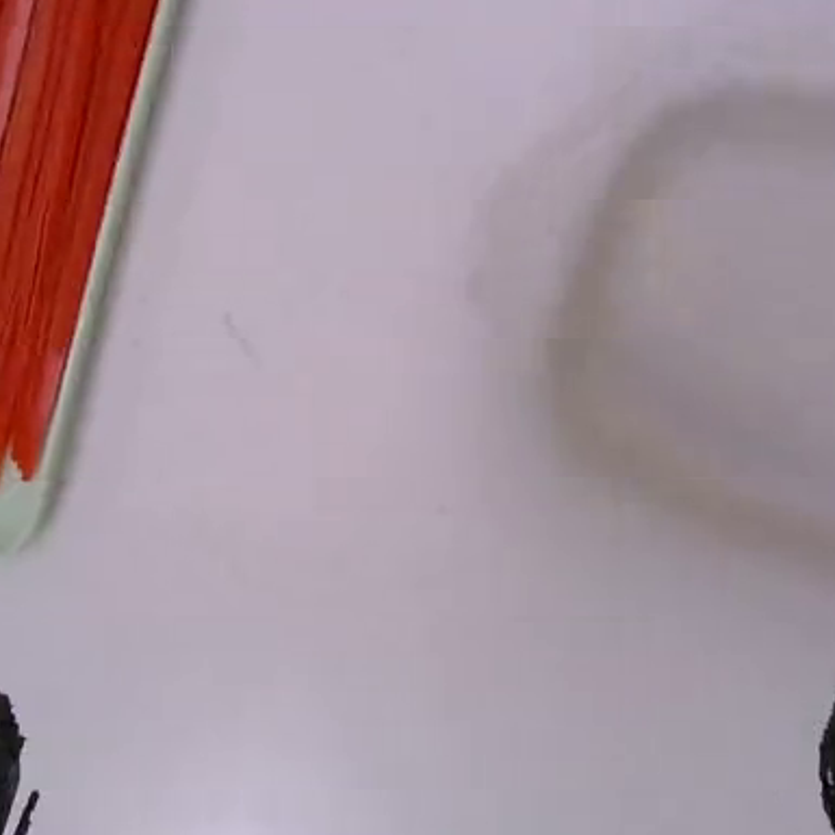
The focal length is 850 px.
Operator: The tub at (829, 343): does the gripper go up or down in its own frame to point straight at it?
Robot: down
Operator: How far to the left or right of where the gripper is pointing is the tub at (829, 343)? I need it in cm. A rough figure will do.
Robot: 13 centimetres to the right
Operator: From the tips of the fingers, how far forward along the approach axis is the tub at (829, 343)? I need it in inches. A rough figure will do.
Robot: ~7 inches
